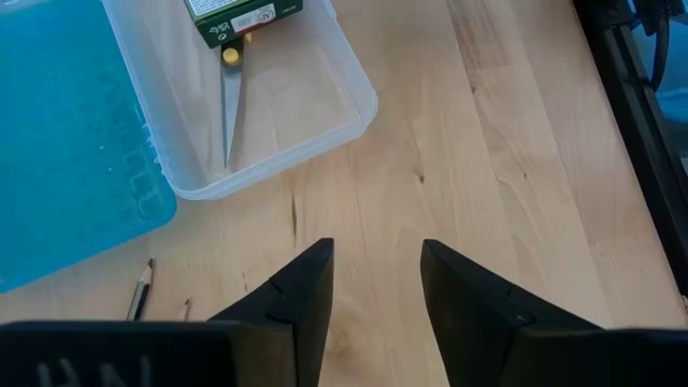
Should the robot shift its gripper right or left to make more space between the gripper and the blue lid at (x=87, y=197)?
right
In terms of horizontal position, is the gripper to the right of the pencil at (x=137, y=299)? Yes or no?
yes
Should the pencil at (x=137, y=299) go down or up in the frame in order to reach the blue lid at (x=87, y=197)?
up
